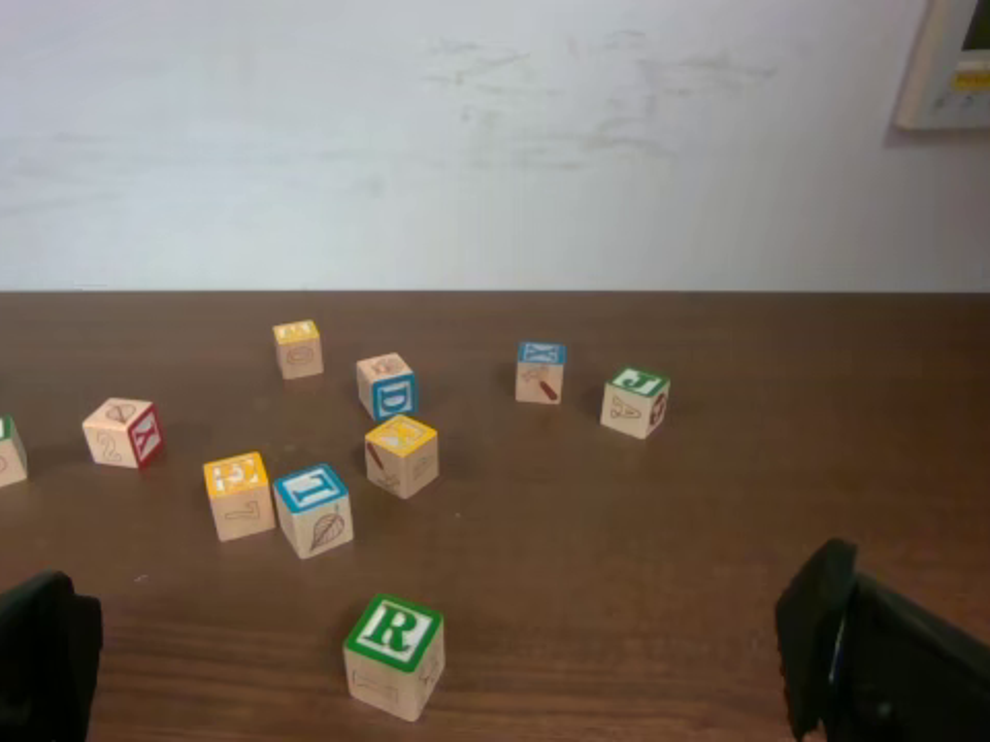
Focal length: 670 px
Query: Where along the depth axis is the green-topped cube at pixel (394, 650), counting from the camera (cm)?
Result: 25.2
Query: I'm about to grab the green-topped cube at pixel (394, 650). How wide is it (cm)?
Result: 3.8
